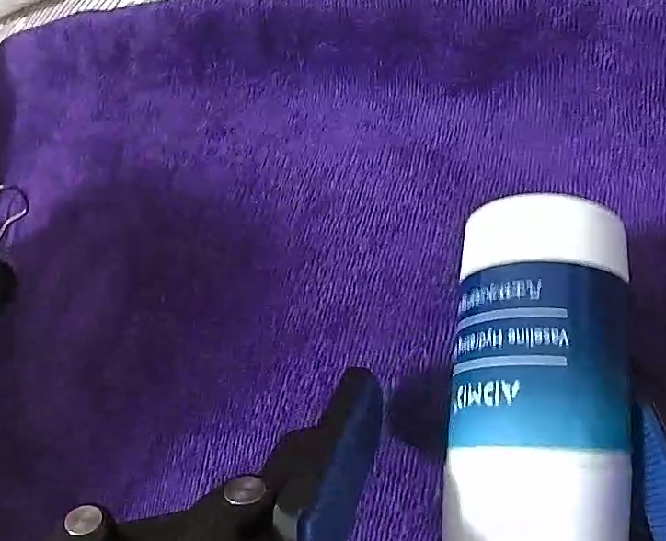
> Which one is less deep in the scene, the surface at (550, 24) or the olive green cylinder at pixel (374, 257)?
not in view
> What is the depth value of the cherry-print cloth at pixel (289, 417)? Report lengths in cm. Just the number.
not in this picture
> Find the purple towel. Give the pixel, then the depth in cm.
(307, 182), 16.8 cm
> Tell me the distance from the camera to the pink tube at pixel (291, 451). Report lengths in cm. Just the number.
pink tube not found
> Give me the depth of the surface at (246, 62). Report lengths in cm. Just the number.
18.2
